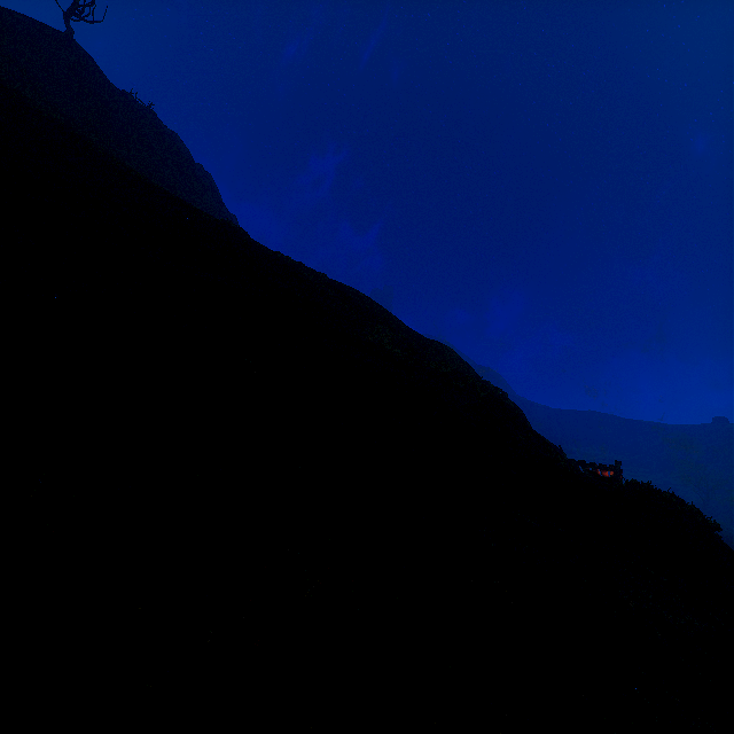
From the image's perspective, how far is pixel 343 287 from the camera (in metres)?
13.3

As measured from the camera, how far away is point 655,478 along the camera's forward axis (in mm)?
76875

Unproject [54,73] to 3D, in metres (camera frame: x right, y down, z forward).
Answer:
(-17.07, -16.01, 20.05)

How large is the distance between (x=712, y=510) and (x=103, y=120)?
3508 inches

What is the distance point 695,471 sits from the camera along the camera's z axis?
76.3m

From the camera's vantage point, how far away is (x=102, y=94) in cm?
2188

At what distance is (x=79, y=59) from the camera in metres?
21.6

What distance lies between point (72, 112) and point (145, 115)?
7136 mm

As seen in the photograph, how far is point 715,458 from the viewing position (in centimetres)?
7669

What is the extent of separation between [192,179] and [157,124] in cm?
399

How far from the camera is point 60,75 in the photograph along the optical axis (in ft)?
66.5

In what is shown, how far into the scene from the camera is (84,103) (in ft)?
67.5

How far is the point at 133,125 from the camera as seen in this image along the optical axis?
76.8 feet

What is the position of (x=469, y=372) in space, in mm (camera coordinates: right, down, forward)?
(4597, 231, 16438)

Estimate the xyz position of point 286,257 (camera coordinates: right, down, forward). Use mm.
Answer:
(-2814, -3812, 12773)
